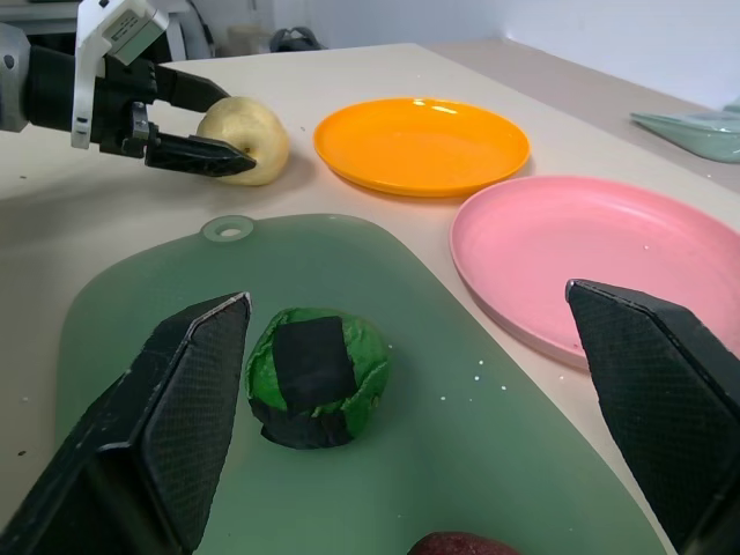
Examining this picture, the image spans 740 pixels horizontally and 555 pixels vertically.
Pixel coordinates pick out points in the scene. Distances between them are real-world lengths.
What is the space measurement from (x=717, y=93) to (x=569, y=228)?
1.226ft

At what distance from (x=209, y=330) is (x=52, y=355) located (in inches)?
8.38

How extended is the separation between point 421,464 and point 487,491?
28 mm

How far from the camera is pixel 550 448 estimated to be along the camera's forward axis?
0.653ft

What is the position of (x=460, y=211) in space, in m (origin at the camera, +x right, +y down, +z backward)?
(0.068, -0.046, -0.324)

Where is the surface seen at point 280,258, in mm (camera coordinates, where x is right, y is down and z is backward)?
(-56, -12, -302)

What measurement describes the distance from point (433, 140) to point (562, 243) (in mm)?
187

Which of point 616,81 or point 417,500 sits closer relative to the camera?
point 417,500

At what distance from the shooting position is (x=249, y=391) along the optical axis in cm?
17.8

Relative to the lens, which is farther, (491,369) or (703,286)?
(703,286)

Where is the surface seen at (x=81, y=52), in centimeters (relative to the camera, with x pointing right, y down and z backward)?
(-16.9, -13.4, -27.0)

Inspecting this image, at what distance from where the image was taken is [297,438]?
184 millimetres

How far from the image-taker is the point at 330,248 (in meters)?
0.312

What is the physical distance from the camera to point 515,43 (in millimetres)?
770

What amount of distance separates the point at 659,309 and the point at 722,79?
0.620 meters

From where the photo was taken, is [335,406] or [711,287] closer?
[335,406]

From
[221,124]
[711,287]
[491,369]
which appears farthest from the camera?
[221,124]

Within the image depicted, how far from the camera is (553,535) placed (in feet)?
0.560

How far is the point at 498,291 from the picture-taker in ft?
0.911

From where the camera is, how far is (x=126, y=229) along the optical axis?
328 millimetres

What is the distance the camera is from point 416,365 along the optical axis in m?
0.234

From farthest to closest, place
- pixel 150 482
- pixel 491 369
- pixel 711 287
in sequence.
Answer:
pixel 711 287, pixel 491 369, pixel 150 482

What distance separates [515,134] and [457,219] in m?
0.162
